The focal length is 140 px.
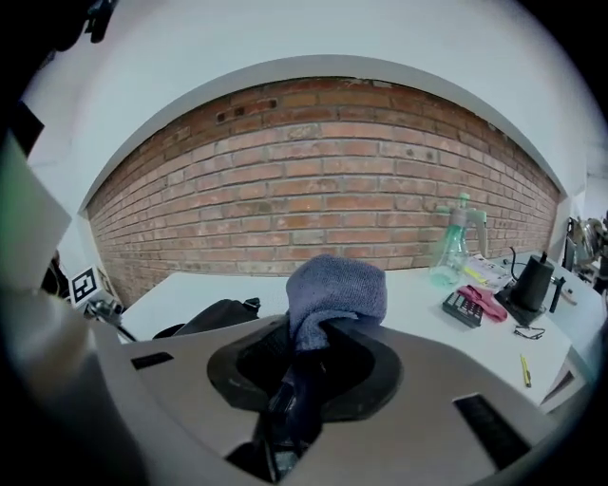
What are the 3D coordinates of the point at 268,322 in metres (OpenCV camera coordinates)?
(-0.024, 0.050, 0.082)

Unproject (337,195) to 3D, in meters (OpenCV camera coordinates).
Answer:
(0.103, -0.158, 0.450)

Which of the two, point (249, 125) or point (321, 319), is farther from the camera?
point (249, 125)

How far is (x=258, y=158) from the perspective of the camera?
0.425 metres

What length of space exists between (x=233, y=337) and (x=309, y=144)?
49.8 cm

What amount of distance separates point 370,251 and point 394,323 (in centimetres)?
26.7

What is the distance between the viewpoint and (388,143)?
1.233 ft

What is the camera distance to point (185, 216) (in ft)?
1.682

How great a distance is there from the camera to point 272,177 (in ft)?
1.455

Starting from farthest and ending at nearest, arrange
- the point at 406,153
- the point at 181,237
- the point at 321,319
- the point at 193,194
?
1. the point at 181,237
2. the point at 193,194
3. the point at 406,153
4. the point at 321,319

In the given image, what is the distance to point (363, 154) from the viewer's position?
39.7cm

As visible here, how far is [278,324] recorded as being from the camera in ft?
0.266

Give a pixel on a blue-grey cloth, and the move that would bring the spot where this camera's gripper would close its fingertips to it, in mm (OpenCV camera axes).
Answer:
(332, 295), offset (24, -20, -19)

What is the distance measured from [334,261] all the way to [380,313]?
0.163 feet

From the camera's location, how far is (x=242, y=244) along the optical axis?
1.753ft

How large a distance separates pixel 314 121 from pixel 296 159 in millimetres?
139

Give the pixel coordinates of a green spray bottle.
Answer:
(451,250)

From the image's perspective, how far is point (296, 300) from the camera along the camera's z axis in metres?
0.095

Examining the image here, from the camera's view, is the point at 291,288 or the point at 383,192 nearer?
the point at 291,288
